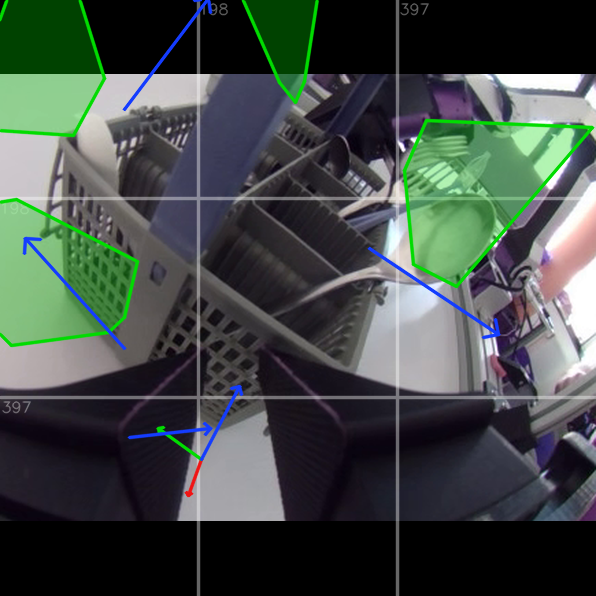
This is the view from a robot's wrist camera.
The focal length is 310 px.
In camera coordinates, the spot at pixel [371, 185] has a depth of 11 inches.
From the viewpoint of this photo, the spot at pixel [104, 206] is 4 inches away.
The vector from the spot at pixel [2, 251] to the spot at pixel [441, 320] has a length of 21 inches.
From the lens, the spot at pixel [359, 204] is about 8 inches away.
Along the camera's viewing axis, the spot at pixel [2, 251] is 6 inches out.
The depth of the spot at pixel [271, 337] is 4 inches.
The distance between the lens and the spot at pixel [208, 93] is 18 inches.
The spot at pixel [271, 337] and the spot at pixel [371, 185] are 8 inches apart.
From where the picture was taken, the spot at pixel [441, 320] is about 18 inches away.
